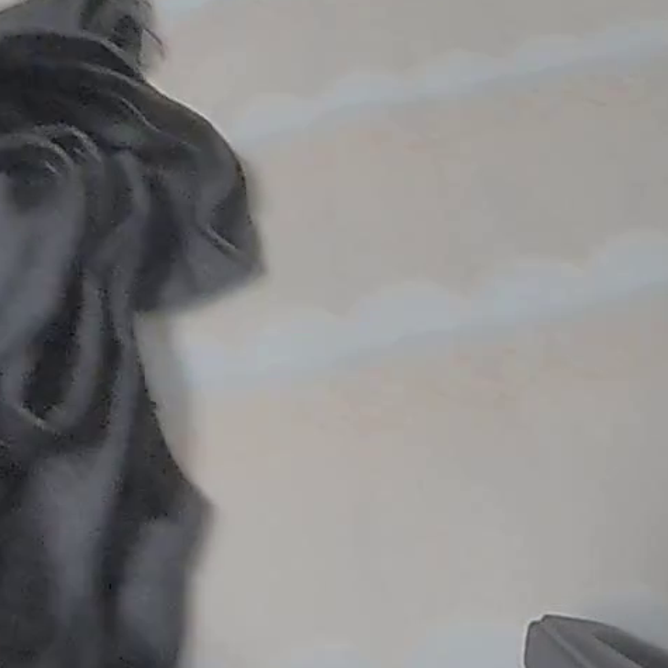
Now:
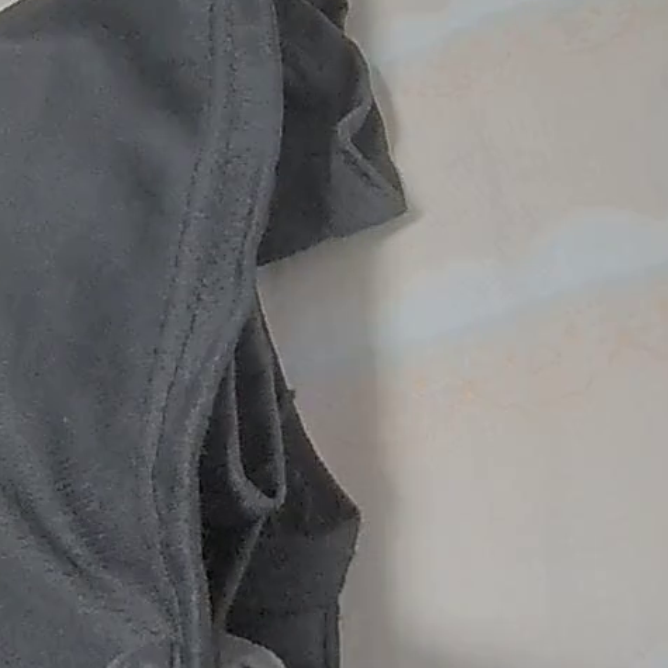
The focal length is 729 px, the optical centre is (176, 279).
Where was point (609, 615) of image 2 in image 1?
[397, 597]
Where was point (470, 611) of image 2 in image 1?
[289, 589]
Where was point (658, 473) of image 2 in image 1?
[443, 491]
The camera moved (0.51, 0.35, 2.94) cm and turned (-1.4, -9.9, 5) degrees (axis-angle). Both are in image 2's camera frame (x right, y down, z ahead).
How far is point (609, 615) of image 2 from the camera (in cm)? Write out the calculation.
In image 1: (397, 597)
Lens distortion: too large to triangulate
Depth by eye ≈ 9.4 cm
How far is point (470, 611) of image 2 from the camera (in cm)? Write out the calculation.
In image 1: (289, 589)
Lens distortion: too large to triangulate
Depth by eye ≈ 10.5 cm
